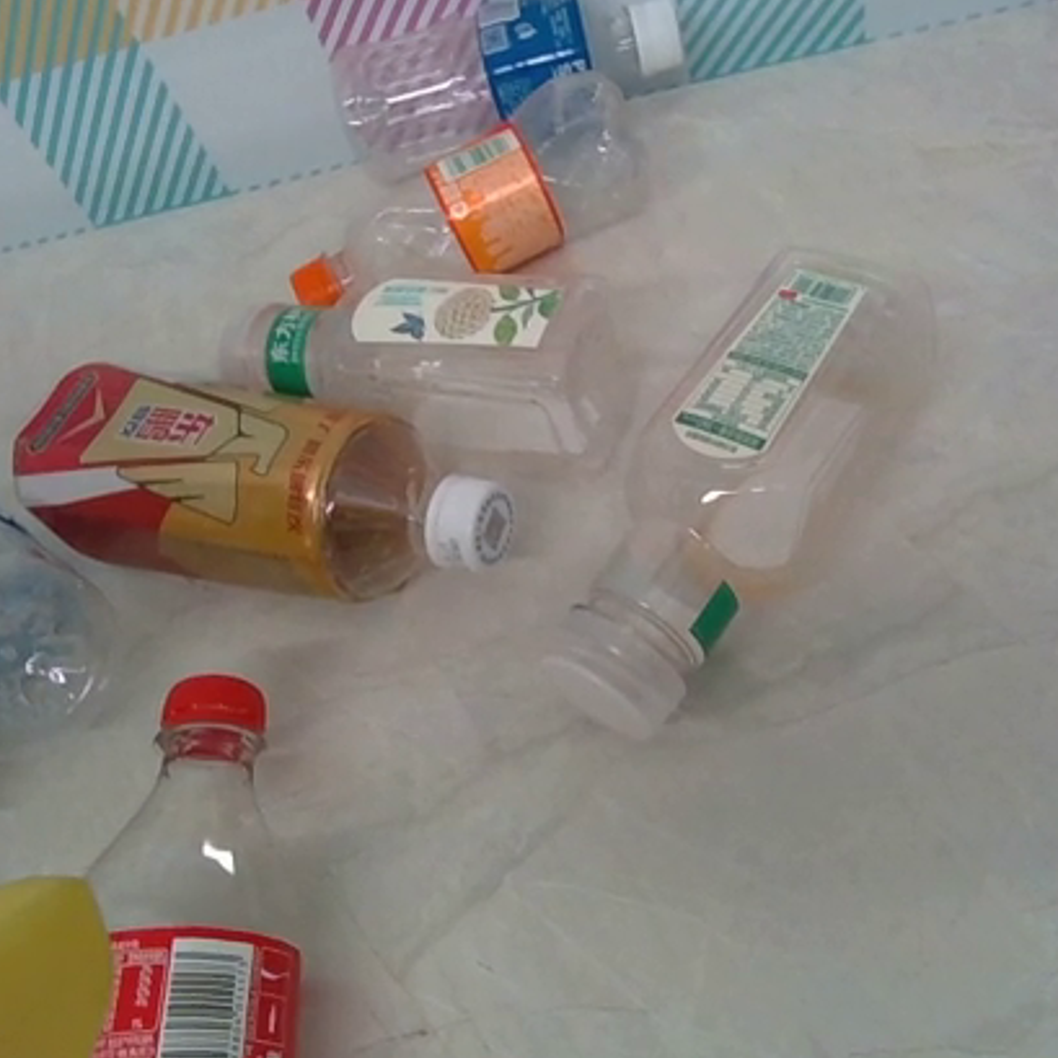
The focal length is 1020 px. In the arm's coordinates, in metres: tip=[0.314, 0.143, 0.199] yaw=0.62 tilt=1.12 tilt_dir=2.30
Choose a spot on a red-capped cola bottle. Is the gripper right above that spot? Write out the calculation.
Red-capped cola bottle: pixel (208, 953)
Spot straight below the gripper: below the picture
Gap right in the picture ≈ -0.132 m
Gap up in the picture ≈ 0.041 m
Picture right, in the arm's axes = (cos(yaw), sin(yaw)) = (cos(0.62), sin(0.62)) = (0.814, 0.581)
Picture up, in the arm's axes = (-sin(yaw), cos(yaw)) = (-0.581, 0.814)
Move = gap right · picture right + gap up · picture up = -0.132 · (0.814, 0.581) + 0.041 · (-0.581, 0.814) = (-0.131, -0.043) m
Target = tip + move = (0.314, 0.143) + (-0.131, -0.043) = (0.183, 0.100) m
Distance to move = √((-0.131)² + (-0.043)²) = 0.138 m
Lined up (within 0.02 m)? 0.138 ≥ 0.02, so no
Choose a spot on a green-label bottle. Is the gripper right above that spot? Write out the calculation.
Green-label bottle: pixel (751, 461)
Spot straight below the gripper: below the picture
Gap right in the picture ≈ 0.014 m
Gap up in the picture ≈ 0.162 m
Picture right, in the arm's axes = (cos(yaw), sin(yaw)) = (cos(0.62), sin(0.62)) = (0.814, 0.581)
Picture up, in the arm's axes = (-sin(yaw), cos(yaw)) = (-0.581, 0.814)
Move = gap right · picture right + gap up · picture up = 0.014 · (0.814, 0.581) + 0.162 · (-0.581, 0.814) = (-0.083, 0.140) m
Target = tip + move = (0.314, 0.143) + (-0.083, 0.140) = (0.231, 0.283) m
Distance to move = √((-0.083)² + 0.140²) = 0.163 m
Lined up (within 0.02 m)? 0.163 ≥ 0.02, so no
